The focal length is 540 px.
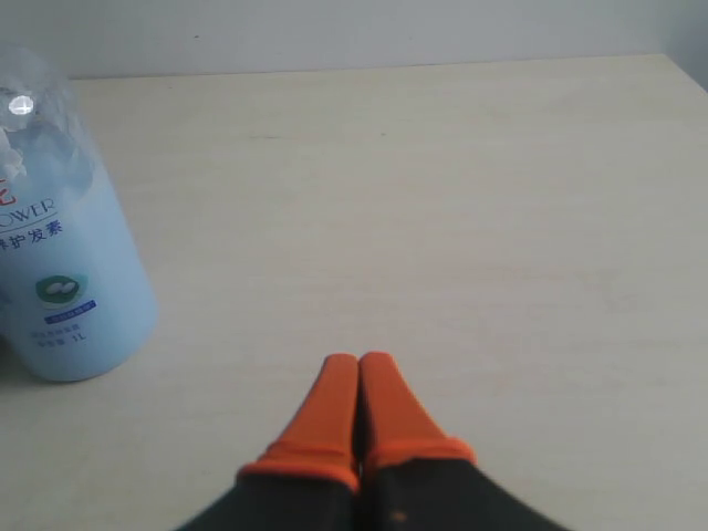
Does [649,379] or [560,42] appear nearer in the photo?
[649,379]

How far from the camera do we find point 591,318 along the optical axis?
0.37 m

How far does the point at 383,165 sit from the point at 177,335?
0.24 m

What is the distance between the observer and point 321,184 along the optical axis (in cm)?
48.0

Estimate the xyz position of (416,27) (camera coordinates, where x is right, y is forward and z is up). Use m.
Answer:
(0.071, 0.607, 0.241)

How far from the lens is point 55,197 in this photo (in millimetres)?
260

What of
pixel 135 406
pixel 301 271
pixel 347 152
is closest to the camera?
pixel 135 406

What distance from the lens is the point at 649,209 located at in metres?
0.45

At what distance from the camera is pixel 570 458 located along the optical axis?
0.981 ft

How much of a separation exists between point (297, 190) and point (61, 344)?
0.742 ft

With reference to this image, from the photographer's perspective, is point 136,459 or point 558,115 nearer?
point 136,459

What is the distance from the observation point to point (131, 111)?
57.3cm

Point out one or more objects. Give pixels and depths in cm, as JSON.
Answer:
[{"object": "bottle", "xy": [61, 277], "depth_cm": 28.1}]

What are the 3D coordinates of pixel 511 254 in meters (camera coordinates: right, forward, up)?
(0.120, 0.413, -0.008)

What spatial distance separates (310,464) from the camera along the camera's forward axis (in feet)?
0.25

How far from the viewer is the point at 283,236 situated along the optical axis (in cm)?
43.0

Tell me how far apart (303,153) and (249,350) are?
0.23 metres

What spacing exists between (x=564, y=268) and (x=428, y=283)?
0.336ft
